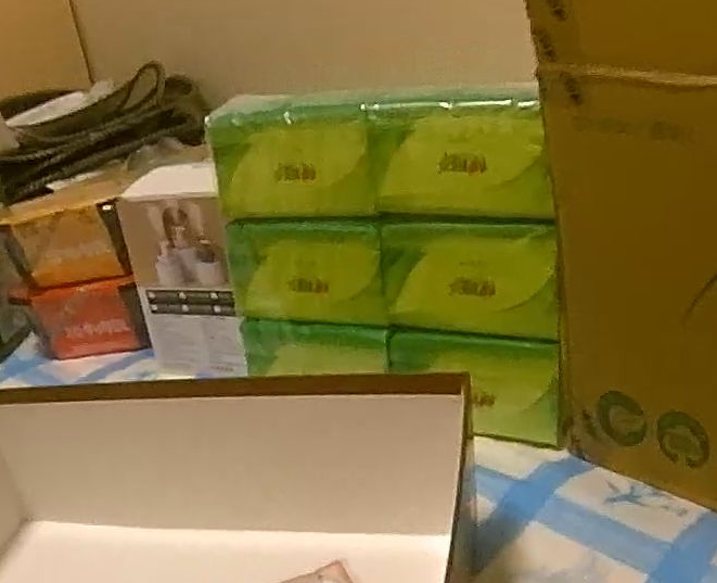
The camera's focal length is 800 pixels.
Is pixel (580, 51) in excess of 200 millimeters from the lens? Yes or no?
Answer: yes
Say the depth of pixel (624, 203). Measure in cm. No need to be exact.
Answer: ~47 centimeters
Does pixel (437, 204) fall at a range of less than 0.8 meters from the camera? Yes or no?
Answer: yes
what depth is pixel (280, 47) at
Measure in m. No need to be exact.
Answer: ~1.42 meters
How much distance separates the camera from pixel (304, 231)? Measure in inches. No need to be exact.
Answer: ~24 inches
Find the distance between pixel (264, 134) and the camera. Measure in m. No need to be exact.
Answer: ~0.60 meters
